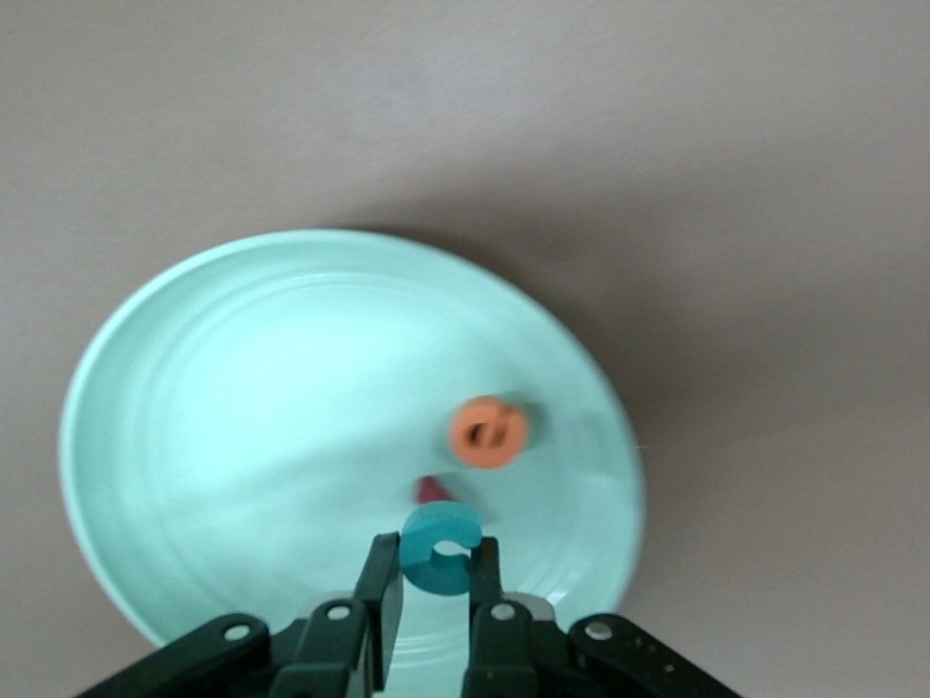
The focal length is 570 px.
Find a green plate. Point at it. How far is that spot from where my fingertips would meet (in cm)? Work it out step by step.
Where the fingertips would meet: at (434, 568), depth: about 16.4 cm
Green plate: at (259, 407), depth: about 20.2 cm
Ahead = object depth - fingertip depth = 20.2 - 16.4 = 3.8 cm
Right of the fingertips: about -6.5 cm
Down from the fingertips: about -4.3 cm
Straight-line distance = sqrt(ahead^2 + right^2 + down^2) = sqrt(3.8^2 + (-6.5)^2 + (-4.3)^2) = 8.7 cm
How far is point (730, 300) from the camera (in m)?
0.190
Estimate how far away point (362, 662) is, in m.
0.107
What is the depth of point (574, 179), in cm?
17.9
